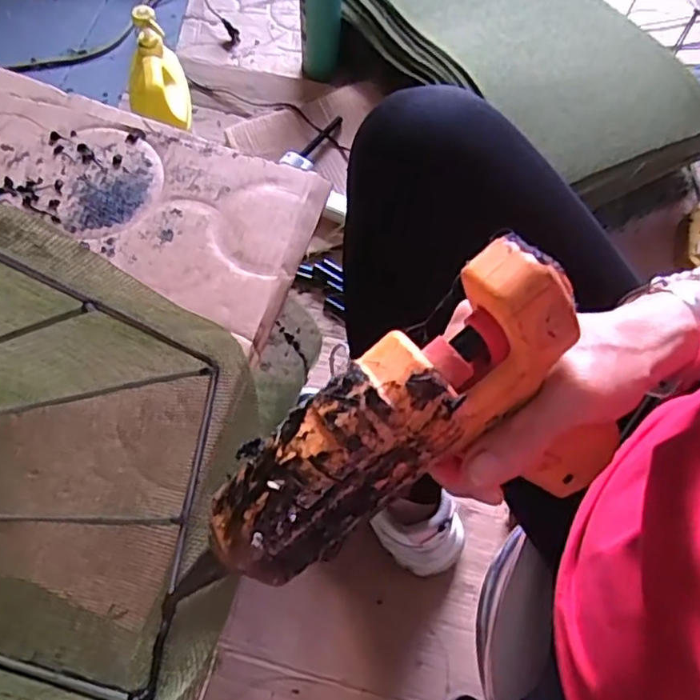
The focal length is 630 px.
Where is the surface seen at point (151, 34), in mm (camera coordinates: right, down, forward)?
(-249, -397, 759)

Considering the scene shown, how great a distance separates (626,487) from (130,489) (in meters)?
0.315

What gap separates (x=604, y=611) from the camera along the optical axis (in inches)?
14.46

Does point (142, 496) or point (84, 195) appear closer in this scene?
point (142, 496)

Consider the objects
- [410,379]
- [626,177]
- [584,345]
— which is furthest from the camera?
[626,177]

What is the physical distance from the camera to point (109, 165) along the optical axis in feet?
1.727

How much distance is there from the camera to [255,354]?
47.1cm

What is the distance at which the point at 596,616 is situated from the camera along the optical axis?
14.58 inches

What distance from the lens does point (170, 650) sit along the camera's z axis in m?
0.244

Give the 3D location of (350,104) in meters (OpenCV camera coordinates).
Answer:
(0.001, -0.395, 0.993)

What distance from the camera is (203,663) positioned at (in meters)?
0.235

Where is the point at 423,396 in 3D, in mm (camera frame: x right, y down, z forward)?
(25, 16, 221)

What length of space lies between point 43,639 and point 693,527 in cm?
30.0

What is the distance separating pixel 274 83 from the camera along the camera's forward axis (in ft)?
3.311

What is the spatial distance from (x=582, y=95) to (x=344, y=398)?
81.3 centimetres

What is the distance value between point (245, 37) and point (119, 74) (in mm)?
228

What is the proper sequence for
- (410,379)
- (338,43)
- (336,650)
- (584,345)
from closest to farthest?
(410,379) → (584,345) → (336,650) → (338,43)

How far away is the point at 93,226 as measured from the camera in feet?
1.649

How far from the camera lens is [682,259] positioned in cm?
93.4

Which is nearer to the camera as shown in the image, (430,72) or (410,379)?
(410,379)

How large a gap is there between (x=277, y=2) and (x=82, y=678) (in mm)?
1167

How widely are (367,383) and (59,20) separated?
117.8 centimetres
